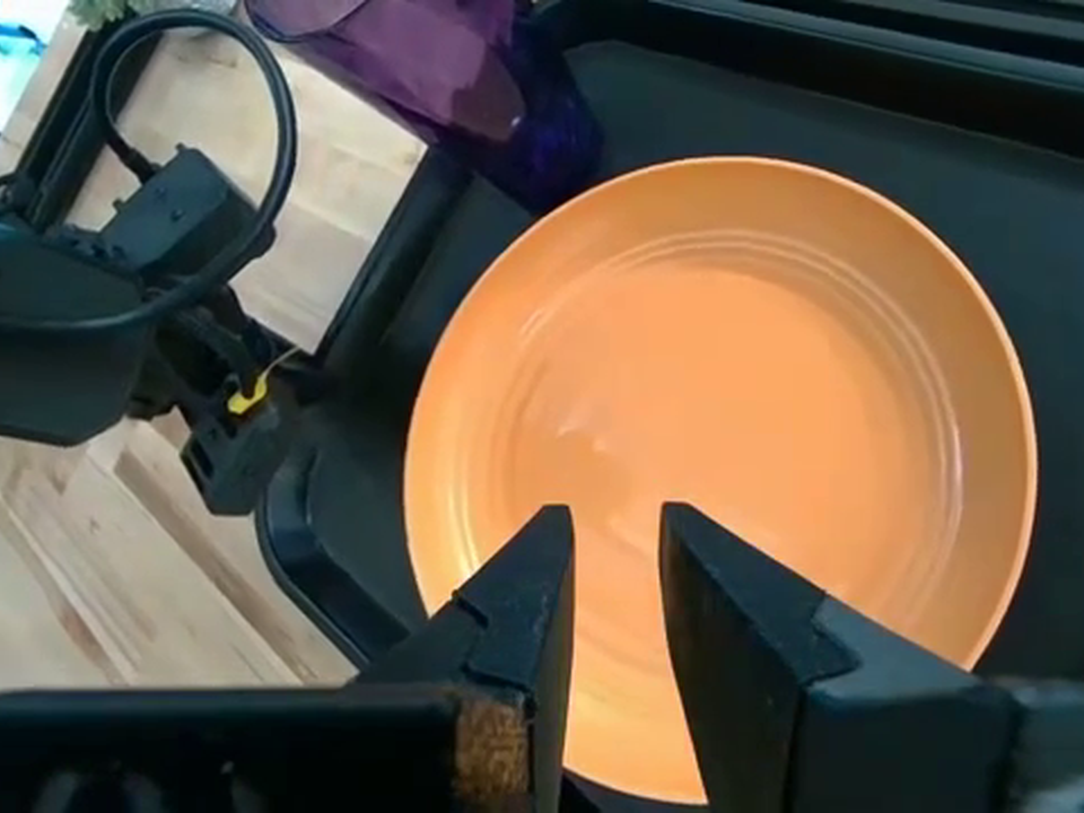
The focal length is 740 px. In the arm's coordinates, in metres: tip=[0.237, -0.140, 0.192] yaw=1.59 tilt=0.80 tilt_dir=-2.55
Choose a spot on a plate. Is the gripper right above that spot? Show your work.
Plate: pixel (723, 452)
Spot straight below the gripper: (842, 593)
Error right in the picture ≈ -0.041 m
Error up in the picture ≈ 0.058 m
Picture right, in the arm's axes = (cos(yaw), sin(yaw)) = (cos(1.59), sin(1.59)) = (-0.019, 1.000)
Picture up, in the arm's axes = (-sin(yaw), cos(yaw)) = (-1.000, -0.019)
Move = error right × picture right + error up × picture up = -0.041 × (-0.019, 1.000) + 0.058 × (-1.000, -0.019) = (-0.057, -0.042) m
Goal = tip + move = (0.237, -0.140) + (-0.057, -0.042) = (0.180, -0.182) m
Distance to move = √((-0.057)² + (-0.042)²) = 0.071 m
Lined up (within 0.02 m)? 0.071 ≥ 0.02, so no
